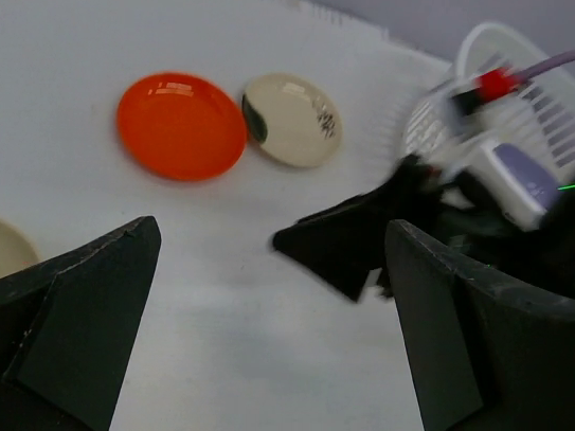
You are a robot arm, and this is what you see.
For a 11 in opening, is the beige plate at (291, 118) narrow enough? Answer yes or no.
Yes.
